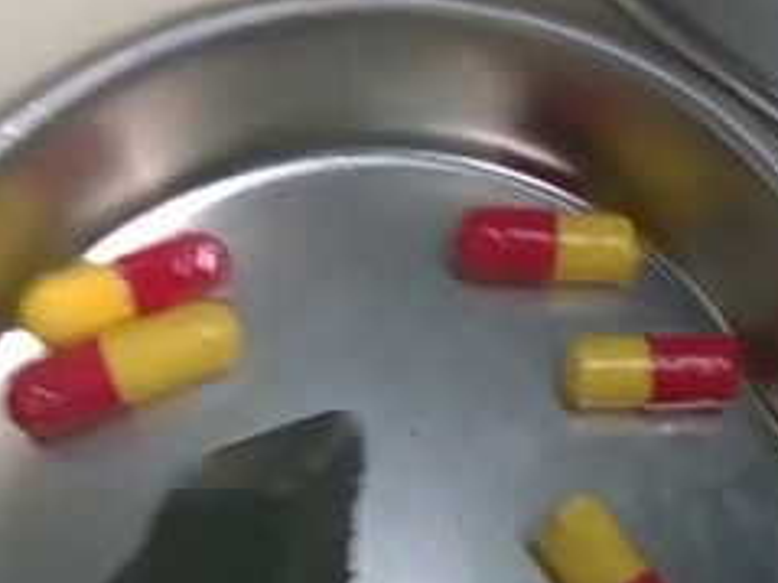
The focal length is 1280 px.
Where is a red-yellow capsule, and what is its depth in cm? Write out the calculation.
Location: (76, 389)
Opposite edges: (10, 417), (235, 321)
Span in pixels = √((235 − 10)² + (417 − 321)²) = 245 px
Real span ≈ 2.3 cm
Depth = focal length × real span ÷ span in pixels = 1280 × 2.3 ÷ 245 = 12.0 cm
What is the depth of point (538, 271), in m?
0.133
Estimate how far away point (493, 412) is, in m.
0.130
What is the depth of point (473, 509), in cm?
12.7
